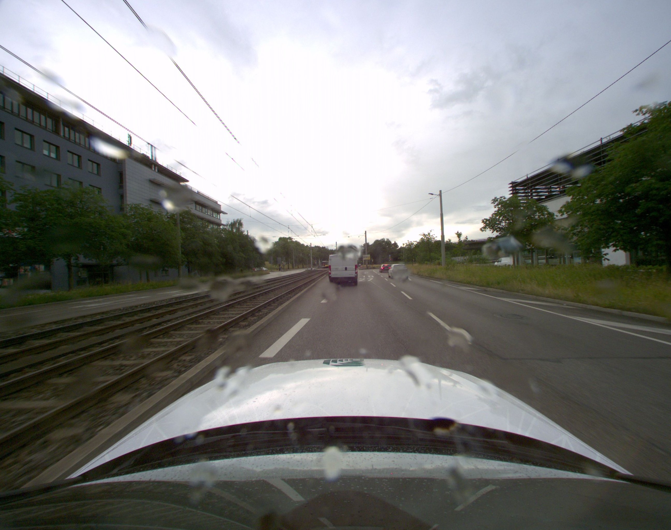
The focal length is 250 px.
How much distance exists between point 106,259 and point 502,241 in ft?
131

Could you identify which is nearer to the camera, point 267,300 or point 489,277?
point 267,300

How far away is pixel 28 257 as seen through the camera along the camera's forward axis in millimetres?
19178

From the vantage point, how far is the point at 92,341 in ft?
17.0

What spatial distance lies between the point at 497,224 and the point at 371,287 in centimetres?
1355

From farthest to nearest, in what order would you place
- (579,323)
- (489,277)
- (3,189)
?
(3,189)
(489,277)
(579,323)

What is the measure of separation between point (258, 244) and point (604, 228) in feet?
205

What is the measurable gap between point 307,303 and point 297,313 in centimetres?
175

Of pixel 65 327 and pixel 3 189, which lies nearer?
pixel 65 327

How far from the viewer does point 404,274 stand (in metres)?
24.1

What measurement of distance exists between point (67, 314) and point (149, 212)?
2573cm

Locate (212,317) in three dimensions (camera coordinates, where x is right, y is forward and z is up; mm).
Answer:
(-3973, 7782, -1653)

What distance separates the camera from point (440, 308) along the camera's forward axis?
7886mm

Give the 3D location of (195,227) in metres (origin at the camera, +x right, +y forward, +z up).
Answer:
(-22.64, 39.17, 5.60)

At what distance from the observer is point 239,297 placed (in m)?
12.2

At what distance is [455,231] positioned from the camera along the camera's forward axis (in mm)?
29972

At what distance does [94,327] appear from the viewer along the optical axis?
255 inches

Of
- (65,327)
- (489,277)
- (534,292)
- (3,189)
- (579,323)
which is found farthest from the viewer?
(3,189)

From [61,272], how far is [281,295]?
36.5m

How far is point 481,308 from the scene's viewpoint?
7758 millimetres

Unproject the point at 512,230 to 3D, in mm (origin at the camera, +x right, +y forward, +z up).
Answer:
(13295, 19347, 2501)

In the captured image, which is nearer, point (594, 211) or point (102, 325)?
point (102, 325)

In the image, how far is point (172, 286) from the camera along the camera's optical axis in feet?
90.2
